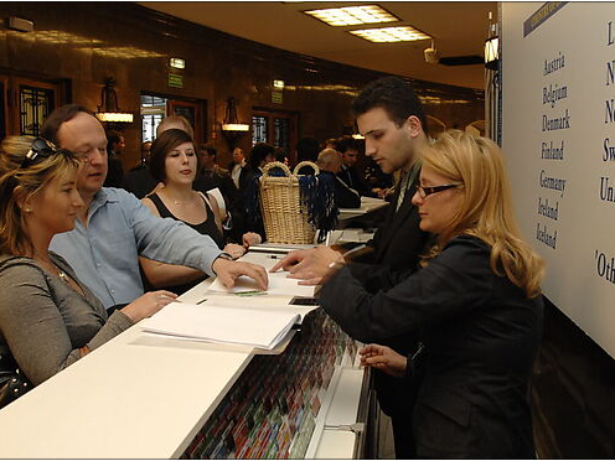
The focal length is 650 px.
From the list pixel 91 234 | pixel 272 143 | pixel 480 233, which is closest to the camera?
pixel 480 233

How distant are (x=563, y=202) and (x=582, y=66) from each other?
16.4 inches

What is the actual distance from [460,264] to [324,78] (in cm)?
1374

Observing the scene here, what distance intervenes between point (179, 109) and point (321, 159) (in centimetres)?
523

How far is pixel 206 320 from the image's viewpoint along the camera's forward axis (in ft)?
4.98

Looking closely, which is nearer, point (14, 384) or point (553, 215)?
point (14, 384)

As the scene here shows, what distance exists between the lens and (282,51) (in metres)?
13.1

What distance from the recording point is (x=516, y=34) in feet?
9.44

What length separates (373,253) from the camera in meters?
2.19

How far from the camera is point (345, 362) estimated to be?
1.88m

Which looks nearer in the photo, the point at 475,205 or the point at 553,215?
the point at 475,205

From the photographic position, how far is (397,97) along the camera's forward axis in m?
2.25

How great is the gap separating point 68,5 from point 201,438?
8339mm

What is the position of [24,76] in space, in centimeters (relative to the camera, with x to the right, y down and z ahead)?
(-342, -186, 786)

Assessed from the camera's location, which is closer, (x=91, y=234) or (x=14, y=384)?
(x=14, y=384)

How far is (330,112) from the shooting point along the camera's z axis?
14.9 m

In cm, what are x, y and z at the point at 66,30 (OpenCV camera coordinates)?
(-311, -258, 840)

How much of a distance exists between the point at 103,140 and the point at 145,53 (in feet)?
26.0

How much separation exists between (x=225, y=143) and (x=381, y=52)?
4058mm

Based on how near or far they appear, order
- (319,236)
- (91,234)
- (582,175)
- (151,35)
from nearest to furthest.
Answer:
1. (582,175)
2. (91,234)
3. (319,236)
4. (151,35)

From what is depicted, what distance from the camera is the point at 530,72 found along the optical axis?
8.43ft

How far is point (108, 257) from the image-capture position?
2.34m

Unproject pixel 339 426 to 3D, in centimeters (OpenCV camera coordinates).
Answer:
(7, 43, 143)
